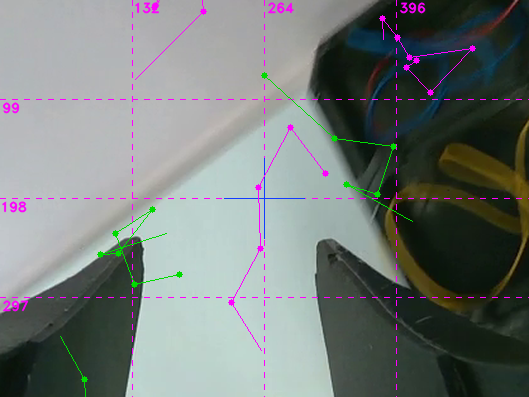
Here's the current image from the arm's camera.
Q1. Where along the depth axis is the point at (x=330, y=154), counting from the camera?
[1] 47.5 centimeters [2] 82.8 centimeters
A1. 1

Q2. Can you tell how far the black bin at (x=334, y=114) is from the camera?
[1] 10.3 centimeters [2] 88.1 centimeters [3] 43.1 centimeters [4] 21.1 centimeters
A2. 3

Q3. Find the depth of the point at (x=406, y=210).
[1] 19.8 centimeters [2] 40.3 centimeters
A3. 2

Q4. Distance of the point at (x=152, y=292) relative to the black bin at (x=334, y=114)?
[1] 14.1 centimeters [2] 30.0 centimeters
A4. 2

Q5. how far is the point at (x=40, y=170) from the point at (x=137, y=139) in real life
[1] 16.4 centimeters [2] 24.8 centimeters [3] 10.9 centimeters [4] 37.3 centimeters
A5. 3

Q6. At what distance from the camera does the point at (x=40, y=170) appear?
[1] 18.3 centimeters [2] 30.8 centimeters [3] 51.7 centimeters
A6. 3

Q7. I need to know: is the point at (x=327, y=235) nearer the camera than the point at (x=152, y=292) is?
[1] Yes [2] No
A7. 1

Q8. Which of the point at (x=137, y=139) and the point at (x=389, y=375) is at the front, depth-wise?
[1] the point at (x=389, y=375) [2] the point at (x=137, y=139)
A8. 1

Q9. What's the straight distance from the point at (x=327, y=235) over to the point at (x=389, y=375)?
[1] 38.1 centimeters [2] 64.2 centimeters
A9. 1

